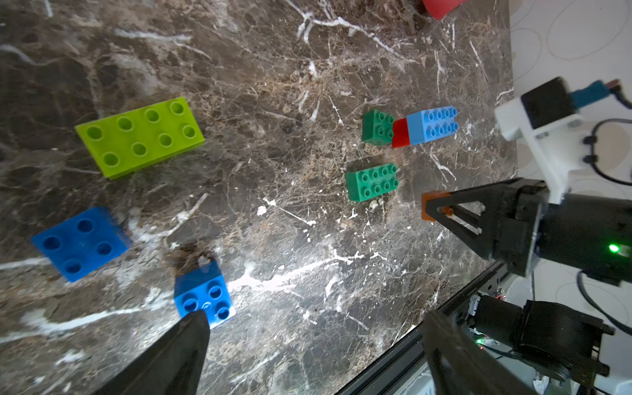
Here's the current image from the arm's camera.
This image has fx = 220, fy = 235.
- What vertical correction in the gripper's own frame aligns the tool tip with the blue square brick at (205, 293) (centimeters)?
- The up/down move of the end effector in its own frame that lines it up with the blue square brick at (205, 293) is 3.6 cm down.
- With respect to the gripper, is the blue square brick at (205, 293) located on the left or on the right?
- In this image, the blue square brick at (205, 293) sits on the gripper's left.
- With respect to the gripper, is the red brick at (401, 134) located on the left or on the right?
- In this image, the red brick at (401, 134) sits on the gripper's right.
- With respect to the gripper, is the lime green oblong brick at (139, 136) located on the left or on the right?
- In this image, the lime green oblong brick at (139, 136) sits on the gripper's left.
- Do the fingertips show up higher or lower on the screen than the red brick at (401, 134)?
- In the image, the fingertips appear lower than the red brick at (401, 134).
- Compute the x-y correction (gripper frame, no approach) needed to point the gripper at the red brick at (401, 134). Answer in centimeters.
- The in-plane displacement from the gripper axis to the red brick at (401, 134) amounts to 11.0 cm to the right and 3.0 cm up.
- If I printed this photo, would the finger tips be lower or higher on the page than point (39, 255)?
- In the photo, the finger tips appear lower than point (39, 255).
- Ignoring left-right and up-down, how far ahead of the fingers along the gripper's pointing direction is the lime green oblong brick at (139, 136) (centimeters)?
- Only counting the approach direction, the lime green oblong brick at (139, 136) is forward of the fingertip plane by 8.5 cm.
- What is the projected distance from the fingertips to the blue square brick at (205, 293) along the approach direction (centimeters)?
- The forward offset of the blue square brick at (205, 293) from the gripper's fingertips along the tool axis is 4.5 cm.
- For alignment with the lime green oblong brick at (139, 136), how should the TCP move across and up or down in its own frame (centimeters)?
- The sideways and vertical offset from the gripper's axis to the lime green oblong brick at (139, 136) is 11.4 cm to the left and 5.6 cm up.
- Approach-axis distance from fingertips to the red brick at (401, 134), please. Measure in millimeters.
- Along the gripper's pointing direction, the red brick at (401, 134) lies ahead of the fingertips by 214 mm.
